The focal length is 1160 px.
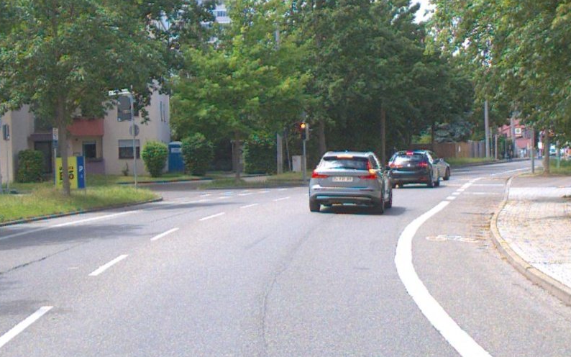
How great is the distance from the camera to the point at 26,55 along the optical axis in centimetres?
3484

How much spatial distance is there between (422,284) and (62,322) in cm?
516

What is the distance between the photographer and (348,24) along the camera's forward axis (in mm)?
71845

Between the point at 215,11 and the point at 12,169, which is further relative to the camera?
the point at 12,169

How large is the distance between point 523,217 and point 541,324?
16797 millimetres

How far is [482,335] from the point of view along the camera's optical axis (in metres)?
10.4

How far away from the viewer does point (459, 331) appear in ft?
34.6

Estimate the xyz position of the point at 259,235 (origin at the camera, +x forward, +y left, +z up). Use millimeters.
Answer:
(21624, 479, -1010)

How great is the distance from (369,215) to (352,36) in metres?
42.6

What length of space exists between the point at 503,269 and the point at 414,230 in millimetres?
7028

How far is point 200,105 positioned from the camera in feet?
195

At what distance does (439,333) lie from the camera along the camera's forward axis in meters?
10.4

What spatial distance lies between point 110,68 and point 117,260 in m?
19.2

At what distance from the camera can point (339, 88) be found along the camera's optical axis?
6897 cm

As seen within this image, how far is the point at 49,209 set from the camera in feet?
106

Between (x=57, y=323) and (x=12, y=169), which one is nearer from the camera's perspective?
(x=57, y=323)

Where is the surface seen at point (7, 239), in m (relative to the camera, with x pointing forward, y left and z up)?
(22.83, 5.50, -1.14)

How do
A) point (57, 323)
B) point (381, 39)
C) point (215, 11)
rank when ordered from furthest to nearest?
point (381, 39) > point (215, 11) > point (57, 323)

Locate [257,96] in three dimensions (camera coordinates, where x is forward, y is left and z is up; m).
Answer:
(62.17, 1.48, 4.19)

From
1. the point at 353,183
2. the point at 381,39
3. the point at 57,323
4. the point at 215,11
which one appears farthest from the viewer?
the point at 381,39

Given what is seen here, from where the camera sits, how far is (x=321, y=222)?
2513 centimetres

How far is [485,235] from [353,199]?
589cm
